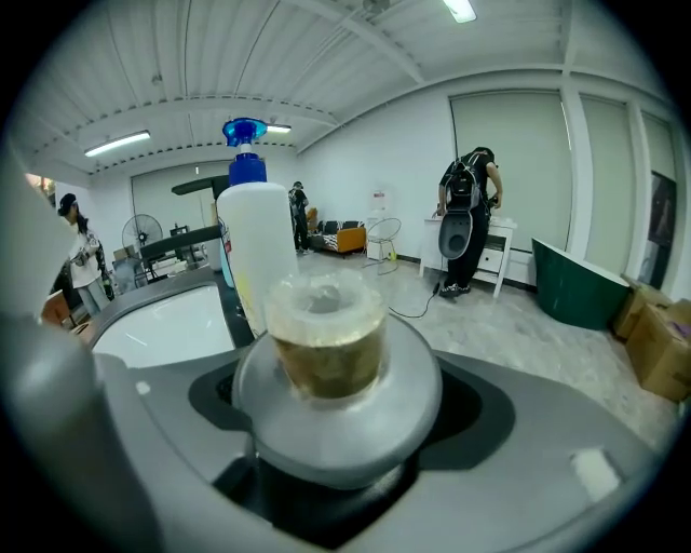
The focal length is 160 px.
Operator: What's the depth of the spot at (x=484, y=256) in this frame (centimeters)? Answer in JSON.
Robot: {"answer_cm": 144}
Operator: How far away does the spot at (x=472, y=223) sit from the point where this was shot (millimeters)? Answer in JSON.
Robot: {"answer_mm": 1168}
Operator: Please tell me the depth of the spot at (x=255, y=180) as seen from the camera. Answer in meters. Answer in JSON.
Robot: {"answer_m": 0.10}
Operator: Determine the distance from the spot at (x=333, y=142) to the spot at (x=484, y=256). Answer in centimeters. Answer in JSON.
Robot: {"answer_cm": 379}
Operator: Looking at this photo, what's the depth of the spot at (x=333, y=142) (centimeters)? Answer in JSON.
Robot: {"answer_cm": 319}
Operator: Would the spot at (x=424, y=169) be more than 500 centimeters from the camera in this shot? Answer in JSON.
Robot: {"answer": false}
